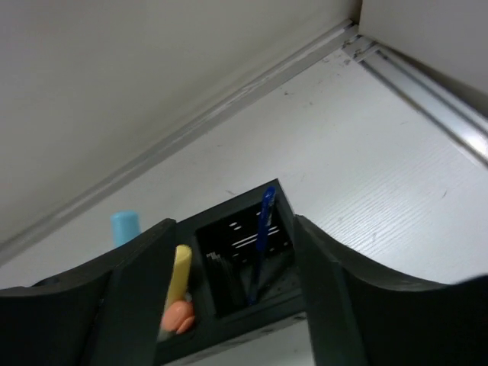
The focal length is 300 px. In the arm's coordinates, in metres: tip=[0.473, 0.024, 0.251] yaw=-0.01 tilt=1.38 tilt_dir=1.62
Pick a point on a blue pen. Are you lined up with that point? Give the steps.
Blue pen: pixel (268, 197)
Spot straight below the gripper: (302, 293)
Offset right in the image ≈ -0.002 m
Offset up in the image ≈ 0.053 m
Image right, in the arm's axes = (cos(yaw), sin(yaw)) = (cos(-0.01), sin(-0.01)) = (1.000, -0.010)
Image up, in the arm's axes = (-sin(yaw), cos(yaw)) = (0.010, 1.000)
Move = offset right × image right + offset up × image up = -0.002 × (1.000, -0.010) + 0.053 × (0.010, 1.000) = (-0.001, 0.053) m
Goal = tip + move = (0.473, 0.024) + (-0.001, 0.053) = (0.472, 0.077) m
Distance to move = √((-0.001)² + 0.053²) = 0.053 m
Lined up (within 0.02 m)? 0.053 ≥ 0.02, so no
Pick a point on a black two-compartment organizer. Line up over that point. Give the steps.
Black two-compartment organizer: pixel (221, 234)
Spot straight below the gripper: (302, 293)
Offset right in the image ≈ -0.056 m
Offset up in the image ≈ 0.041 m
Image right, in the arm's axes = (cos(yaw), sin(yaw)) = (cos(-0.01), sin(-0.01)) = (1.000, -0.010)
Image up, in the arm's axes = (-sin(yaw), cos(yaw)) = (0.010, 1.000)
Move = offset right × image right + offset up × image up = -0.056 × (1.000, -0.010) + 0.041 × (0.010, 1.000) = (-0.056, 0.042) m
Goal = tip + move = (0.473, 0.024) + (-0.056, 0.042) = (0.417, 0.066) m
Distance to move = √((-0.056)² + 0.042²) = 0.070 m
Already lined up (within 0.02 m)? 0.070 ≥ 0.02, so no
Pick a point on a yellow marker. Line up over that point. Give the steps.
Yellow marker: pixel (177, 290)
Spot straight below the gripper: (302, 293)
Offset right in the image ≈ -0.073 m
Offset up in the image ≈ -0.016 m
Image right, in the arm's axes = (cos(yaw), sin(yaw)) = (cos(-0.01), sin(-0.01)) = (1.000, -0.010)
Image up, in the arm's axes = (-sin(yaw), cos(yaw)) = (0.010, 1.000)
Move = offset right × image right + offset up × image up = -0.073 × (1.000, -0.010) + (-0.016) × (0.010, 1.000) = (-0.073, -0.015) m
Goal = tip + move = (0.473, 0.024) + (-0.073, -0.015) = (0.400, 0.009) m
Distance to move = √((-0.073)² + (-0.015)²) = 0.075 m
Already lined up (within 0.02 m)? 0.075 ≥ 0.02, so no
